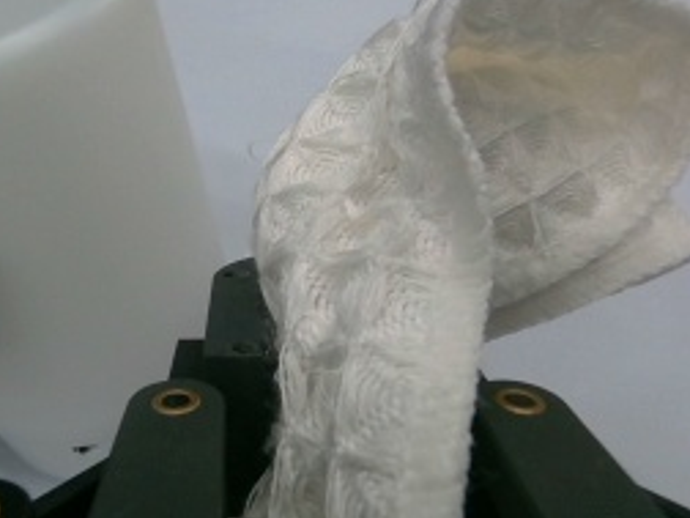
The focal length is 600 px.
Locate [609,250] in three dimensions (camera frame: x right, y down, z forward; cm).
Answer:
(4.2, -0.1, 10.3)

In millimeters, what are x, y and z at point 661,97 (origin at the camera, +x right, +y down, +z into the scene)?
(48, -25, 99)

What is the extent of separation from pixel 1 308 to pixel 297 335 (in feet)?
0.245

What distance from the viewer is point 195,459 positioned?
62 mm

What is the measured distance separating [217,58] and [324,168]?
28.4 centimetres

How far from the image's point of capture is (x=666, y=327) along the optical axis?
195mm

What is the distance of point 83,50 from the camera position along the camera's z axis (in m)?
0.098

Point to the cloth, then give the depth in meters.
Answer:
[453, 223], 0.071 meters

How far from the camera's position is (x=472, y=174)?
0.231 ft

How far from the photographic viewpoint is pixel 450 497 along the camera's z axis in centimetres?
6.2

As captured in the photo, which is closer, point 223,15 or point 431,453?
point 431,453

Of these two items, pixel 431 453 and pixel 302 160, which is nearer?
pixel 431 453

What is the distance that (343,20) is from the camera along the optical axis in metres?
0.360

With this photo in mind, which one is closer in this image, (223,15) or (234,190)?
(234,190)

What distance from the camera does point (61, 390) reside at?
137mm

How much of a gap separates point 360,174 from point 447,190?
0.048 feet

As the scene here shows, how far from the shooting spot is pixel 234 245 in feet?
0.751
